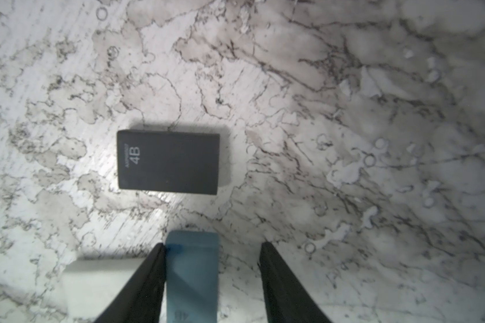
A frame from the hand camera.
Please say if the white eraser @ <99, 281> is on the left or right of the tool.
left
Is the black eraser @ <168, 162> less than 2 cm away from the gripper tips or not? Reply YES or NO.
NO
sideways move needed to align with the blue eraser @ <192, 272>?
1.0 cm to the left
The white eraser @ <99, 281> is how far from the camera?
9.9 cm
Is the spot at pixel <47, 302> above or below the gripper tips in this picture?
below
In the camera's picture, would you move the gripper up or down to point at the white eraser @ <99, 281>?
down
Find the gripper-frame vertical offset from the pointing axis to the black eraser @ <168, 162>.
4.2 cm up
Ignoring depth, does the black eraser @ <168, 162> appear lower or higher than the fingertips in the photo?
higher
